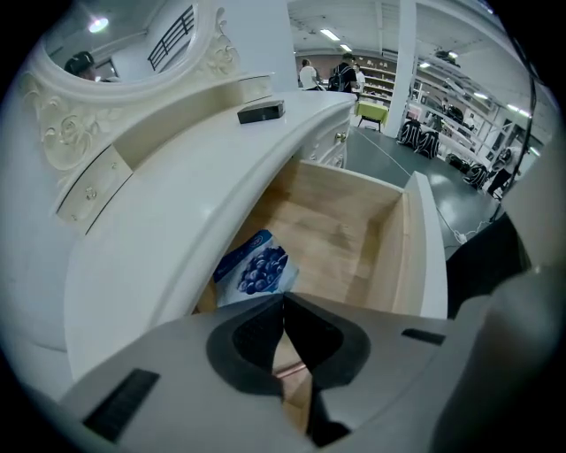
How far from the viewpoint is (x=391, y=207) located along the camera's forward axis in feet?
0.529

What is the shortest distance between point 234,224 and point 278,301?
0.215 ft

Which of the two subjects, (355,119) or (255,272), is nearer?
(255,272)

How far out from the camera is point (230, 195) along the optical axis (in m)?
0.083

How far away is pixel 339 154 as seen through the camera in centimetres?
39.0

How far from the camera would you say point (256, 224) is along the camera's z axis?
0.781 ft

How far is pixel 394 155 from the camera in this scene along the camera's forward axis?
52.08 inches

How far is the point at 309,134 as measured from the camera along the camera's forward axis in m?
0.158

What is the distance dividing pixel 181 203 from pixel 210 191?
25 mm

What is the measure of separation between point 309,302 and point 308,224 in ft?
0.499

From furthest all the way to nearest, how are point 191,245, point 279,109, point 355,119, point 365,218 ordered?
1. point 355,119
2. point 365,218
3. point 279,109
4. point 191,245

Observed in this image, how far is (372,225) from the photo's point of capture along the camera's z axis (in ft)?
0.649

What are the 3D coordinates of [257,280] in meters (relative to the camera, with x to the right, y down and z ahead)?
(-0.032, 0.072, 0.174)

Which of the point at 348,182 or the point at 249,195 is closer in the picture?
the point at 249,195

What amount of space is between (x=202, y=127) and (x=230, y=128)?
13.2 cm

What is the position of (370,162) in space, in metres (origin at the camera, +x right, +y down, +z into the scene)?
(1.010, -0.735, 1.263)

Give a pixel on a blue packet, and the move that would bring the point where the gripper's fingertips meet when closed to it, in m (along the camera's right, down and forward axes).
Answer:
(256, 271), offset (-0.042, 0.008, 0.069)

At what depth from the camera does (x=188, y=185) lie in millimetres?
99
